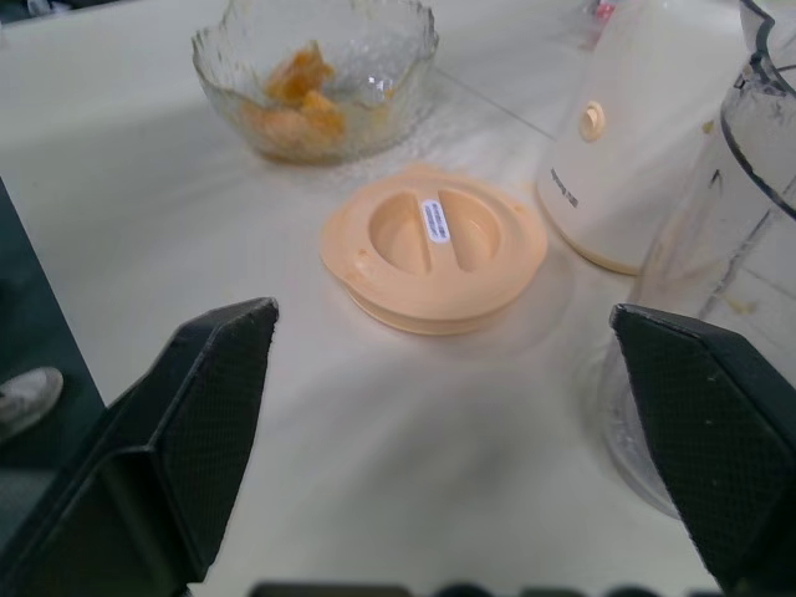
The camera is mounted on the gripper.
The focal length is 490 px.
For a 5 cm opening, is the lid near [432, 249] narrow enough? Return a boolean.
false
